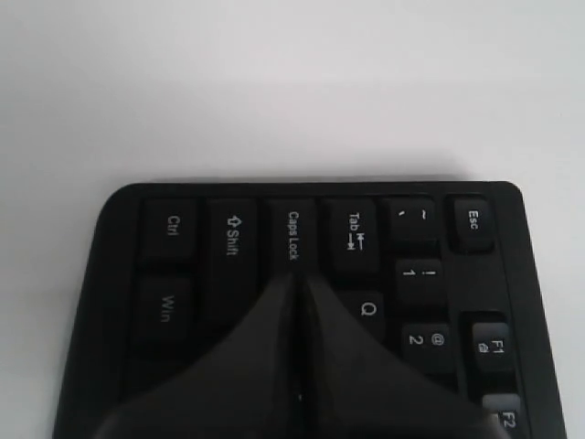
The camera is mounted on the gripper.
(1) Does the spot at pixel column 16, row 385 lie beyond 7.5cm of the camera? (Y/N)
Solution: Y
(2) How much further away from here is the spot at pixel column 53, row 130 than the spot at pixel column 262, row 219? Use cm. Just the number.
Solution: 2
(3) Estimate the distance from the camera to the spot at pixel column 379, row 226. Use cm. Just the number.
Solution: 14
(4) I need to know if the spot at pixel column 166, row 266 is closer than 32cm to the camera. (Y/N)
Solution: Y
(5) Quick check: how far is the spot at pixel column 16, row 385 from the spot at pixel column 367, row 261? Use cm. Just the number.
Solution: 11
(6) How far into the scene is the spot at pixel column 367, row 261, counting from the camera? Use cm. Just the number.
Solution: 14
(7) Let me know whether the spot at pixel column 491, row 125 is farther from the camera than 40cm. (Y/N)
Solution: N
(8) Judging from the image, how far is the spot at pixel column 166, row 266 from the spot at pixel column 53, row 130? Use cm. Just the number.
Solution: 7
